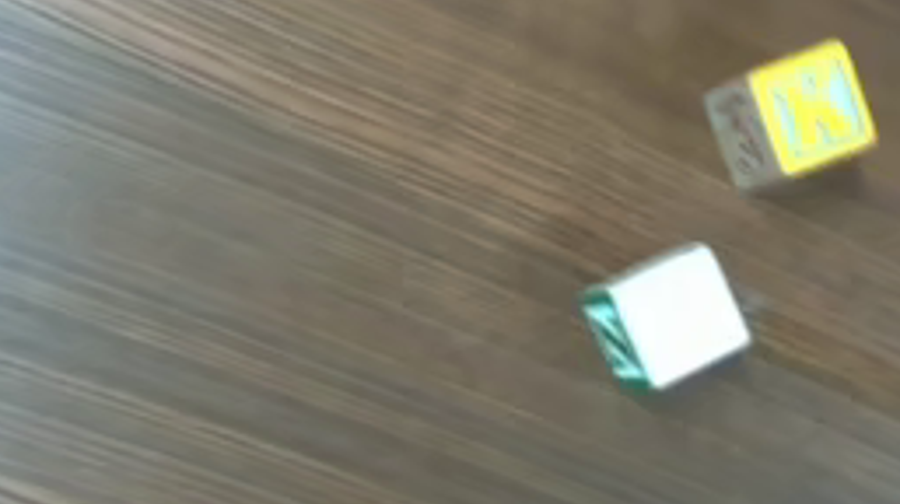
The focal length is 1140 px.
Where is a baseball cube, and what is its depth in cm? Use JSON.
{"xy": [663, 313], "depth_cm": 29.9}
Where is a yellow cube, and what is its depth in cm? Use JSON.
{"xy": [789, 113], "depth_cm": 30.5}
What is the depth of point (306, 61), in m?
0.316
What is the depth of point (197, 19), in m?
0.312
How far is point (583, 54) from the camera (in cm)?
32.7
